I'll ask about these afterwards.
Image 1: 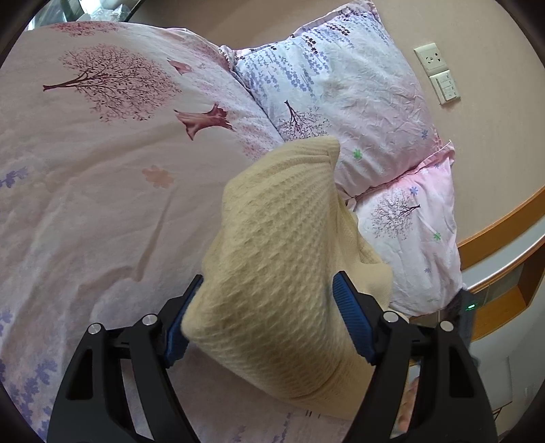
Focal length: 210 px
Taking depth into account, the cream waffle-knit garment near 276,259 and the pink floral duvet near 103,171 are 0.114 meters apart.
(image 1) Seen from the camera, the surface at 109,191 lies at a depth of 0.094 meters.
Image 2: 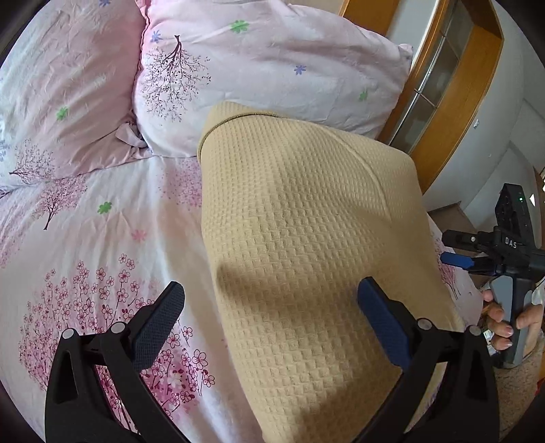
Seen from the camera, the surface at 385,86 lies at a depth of 0.308 meters.
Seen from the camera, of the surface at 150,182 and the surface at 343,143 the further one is the surface at 150,182.
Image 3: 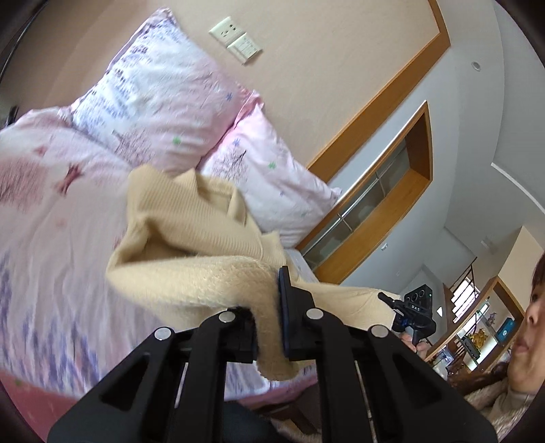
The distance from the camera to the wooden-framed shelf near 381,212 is 1.870 meters.
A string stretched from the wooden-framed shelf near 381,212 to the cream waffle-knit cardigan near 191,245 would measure 1.973 meters.
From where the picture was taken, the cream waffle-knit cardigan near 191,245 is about 0.318 meters away.
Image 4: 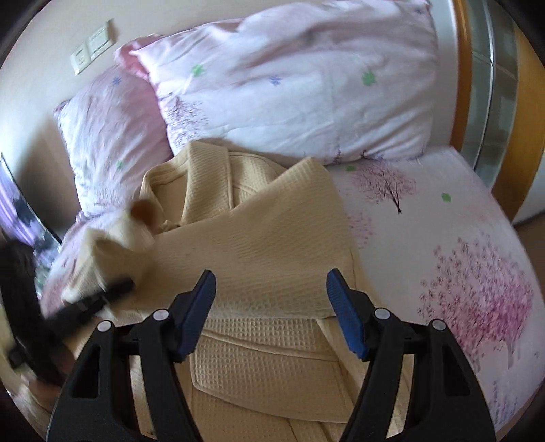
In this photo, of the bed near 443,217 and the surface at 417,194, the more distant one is the surface at 417,194.
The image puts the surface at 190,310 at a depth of 0.081 meters.
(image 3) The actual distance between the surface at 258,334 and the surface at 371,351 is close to 0.046 meters.
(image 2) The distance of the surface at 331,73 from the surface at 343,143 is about 0.171 meters.
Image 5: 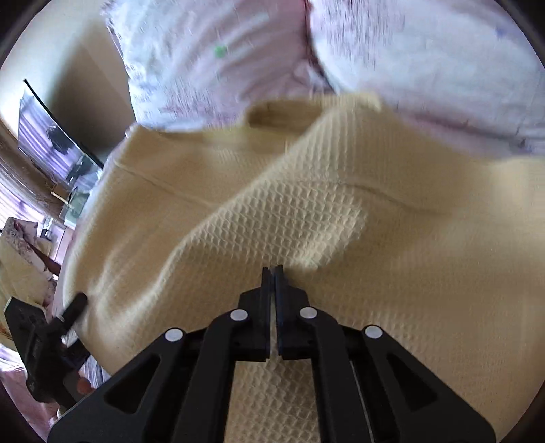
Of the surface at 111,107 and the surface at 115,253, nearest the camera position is the surface at 115,253.
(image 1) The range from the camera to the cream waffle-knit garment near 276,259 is 0.087 meters.
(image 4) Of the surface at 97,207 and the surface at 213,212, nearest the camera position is the surface at 213,212.
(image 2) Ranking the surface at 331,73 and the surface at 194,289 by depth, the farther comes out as the surface at 331,73.
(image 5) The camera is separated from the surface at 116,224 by 0.180 meters.
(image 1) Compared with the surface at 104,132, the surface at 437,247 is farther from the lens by 0.312 meters.
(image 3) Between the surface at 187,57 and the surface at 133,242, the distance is 0.488 meters.
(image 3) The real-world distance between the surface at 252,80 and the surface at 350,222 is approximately 1.614 meters.
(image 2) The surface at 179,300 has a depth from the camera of 0.098 meters.
